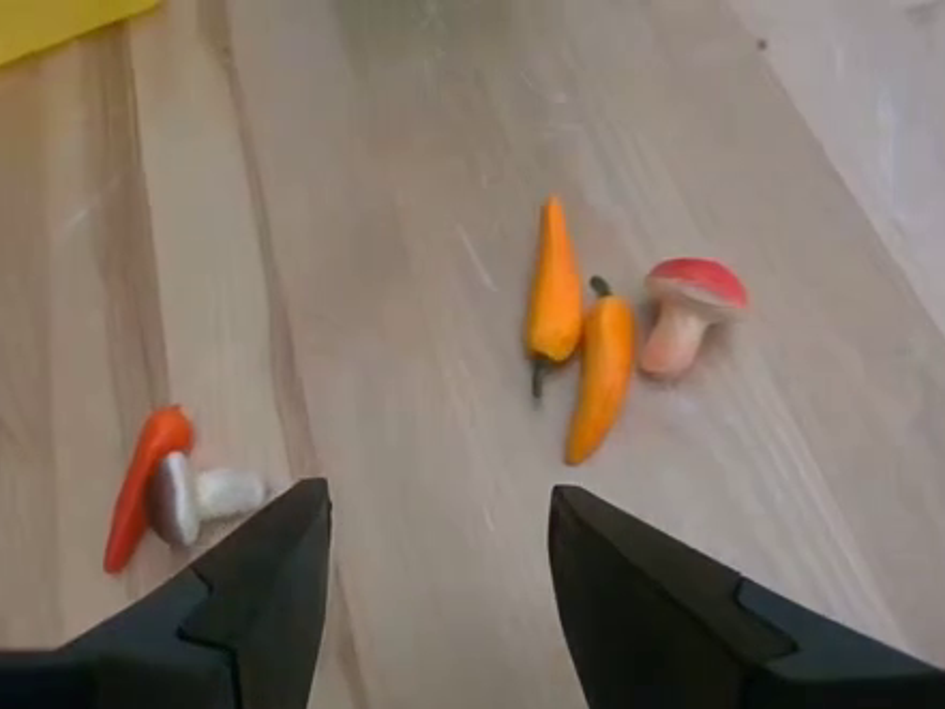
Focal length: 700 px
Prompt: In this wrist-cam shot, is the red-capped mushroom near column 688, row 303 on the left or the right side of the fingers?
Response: right

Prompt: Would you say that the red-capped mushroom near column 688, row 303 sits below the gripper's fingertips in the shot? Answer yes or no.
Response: no

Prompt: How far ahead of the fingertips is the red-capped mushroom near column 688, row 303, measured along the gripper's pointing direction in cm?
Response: roughly 9.7 cm

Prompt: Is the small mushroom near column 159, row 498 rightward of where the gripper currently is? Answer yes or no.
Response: no

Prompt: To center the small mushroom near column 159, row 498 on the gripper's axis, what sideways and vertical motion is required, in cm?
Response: left 8.1 cm, down 5.4 cm

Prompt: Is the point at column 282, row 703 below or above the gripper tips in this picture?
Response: below

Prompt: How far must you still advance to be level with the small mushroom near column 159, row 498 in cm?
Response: roughly 9.9 cm

